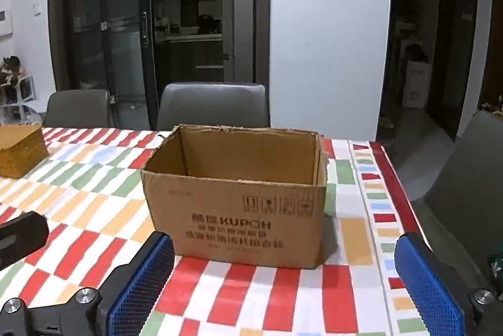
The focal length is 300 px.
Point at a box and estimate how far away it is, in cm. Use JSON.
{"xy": [241, 196], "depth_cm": 33.2}
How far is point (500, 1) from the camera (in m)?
1.69
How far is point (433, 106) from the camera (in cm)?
316.6
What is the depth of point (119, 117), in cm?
183.0
